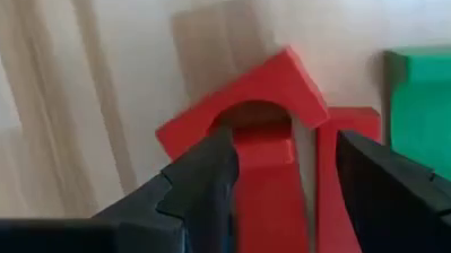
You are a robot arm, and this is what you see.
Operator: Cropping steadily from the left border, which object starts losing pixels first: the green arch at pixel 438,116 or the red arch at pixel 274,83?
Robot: the red arch
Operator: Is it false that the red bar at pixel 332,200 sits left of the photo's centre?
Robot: yes
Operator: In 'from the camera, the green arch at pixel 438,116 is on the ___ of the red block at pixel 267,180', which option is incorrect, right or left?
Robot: left
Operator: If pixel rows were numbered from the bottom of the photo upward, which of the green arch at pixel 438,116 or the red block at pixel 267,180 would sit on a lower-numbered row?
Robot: the red block
